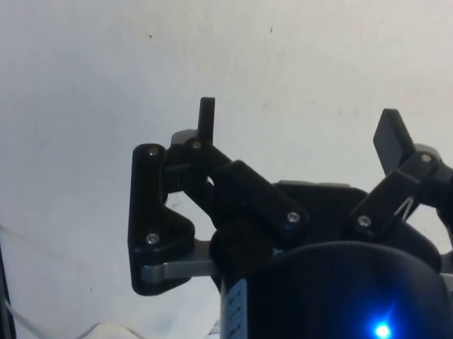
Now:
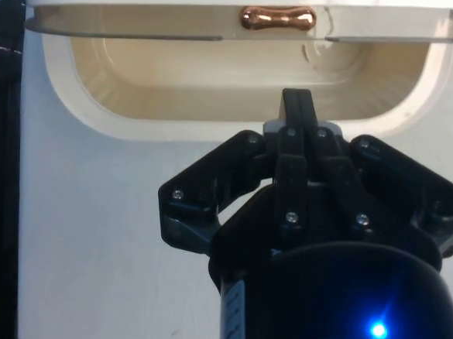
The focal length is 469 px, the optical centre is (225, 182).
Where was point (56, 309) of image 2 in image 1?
[32, 177]
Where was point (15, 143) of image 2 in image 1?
out of view
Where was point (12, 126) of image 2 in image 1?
out of view
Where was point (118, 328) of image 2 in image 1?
[107, 198]
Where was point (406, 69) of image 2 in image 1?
out of view
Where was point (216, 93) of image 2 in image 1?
out of view
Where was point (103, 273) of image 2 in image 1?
[81, 136]
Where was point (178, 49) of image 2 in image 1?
out of view
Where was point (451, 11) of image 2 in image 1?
out of view
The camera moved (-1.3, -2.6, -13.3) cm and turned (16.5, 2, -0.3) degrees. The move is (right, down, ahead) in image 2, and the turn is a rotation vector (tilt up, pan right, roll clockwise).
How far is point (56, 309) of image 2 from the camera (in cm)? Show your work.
In image 1: (32, 177)
Lens distortion: small
With the camera's turn undone = (32, 177) rotated by (-16.5, -2, 0.3) degrees = (4, 315)
Disparity in x = 4 - 56 = -52 px
Pixels from centre = 4 - 225 = -221 px
Depth = (focal length · move right - pixels from centre · move ahead) / disparity = (469 · (-1.3) - (-221) · (-13.3)) / (-52) = (-609.7 - 2939.3) / (-52) = -3549 / (-52) = 68.2 cm
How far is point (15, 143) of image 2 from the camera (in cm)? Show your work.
In image 1: out of view, so can't triangulate
Estimated depth ≈ 122.3 cm
